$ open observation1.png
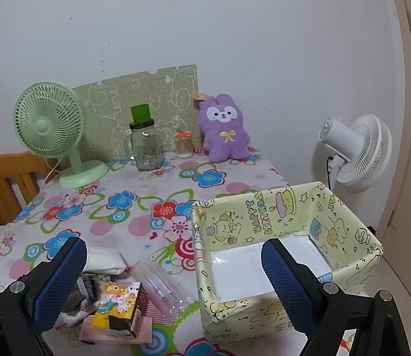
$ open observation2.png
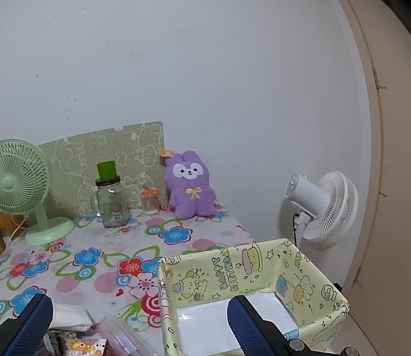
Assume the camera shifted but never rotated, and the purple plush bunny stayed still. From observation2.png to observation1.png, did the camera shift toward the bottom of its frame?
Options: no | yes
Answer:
yes
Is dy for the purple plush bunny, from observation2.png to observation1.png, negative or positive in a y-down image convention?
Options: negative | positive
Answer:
negative
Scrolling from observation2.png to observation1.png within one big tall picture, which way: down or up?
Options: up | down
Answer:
down
